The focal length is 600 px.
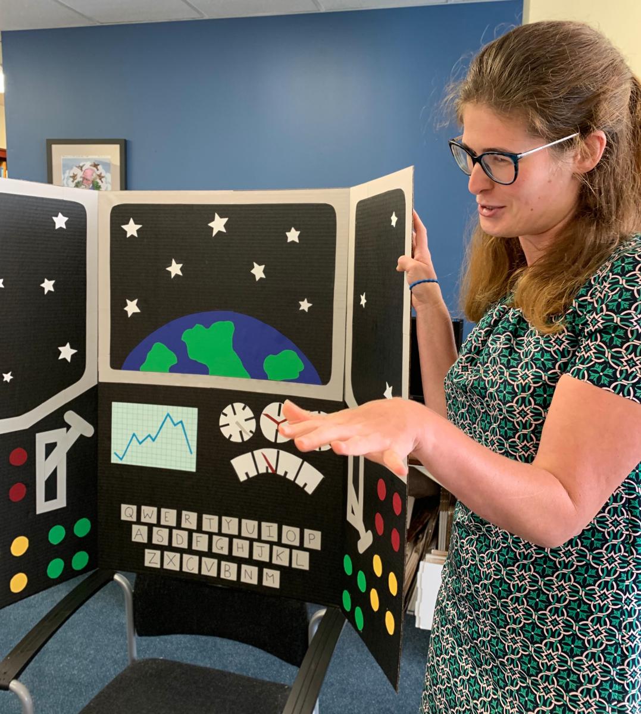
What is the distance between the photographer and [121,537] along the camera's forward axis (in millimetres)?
1288

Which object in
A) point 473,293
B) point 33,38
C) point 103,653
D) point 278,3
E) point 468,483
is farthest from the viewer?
point 33,38

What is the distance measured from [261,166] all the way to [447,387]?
8.43 ft

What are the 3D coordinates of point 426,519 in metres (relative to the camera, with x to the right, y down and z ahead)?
(0.44, 0.68, 2.48)

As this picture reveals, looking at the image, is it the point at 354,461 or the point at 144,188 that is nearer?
the point at 354,461

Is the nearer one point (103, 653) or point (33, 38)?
point (103, 653)

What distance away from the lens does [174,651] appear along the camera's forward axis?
84.8 inches

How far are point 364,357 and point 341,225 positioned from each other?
9.8 inches

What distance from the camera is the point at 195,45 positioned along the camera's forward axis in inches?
125

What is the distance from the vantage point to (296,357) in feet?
3.69

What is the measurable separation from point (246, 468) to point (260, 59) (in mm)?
2613

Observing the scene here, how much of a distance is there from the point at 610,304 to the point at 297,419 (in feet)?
1.19

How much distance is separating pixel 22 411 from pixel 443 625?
863 mm

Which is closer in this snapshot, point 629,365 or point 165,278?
point 629,365

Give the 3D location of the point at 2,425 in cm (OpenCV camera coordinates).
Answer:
(-61, 13, 114)

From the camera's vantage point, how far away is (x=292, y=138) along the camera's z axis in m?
3.12

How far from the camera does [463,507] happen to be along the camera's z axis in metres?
0.88

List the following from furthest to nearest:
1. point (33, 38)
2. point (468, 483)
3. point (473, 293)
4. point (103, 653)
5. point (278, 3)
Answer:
point (33, 38)
point (278, 3)
point (103, 653)
point (473, 293)
point (468, 483)

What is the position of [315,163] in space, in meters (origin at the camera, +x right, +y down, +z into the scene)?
(-0.03, -1.01, 3.12)

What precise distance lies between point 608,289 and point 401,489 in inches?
15.2

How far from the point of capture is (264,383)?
115 cm

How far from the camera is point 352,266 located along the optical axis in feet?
3.51

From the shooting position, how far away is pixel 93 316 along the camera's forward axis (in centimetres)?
124
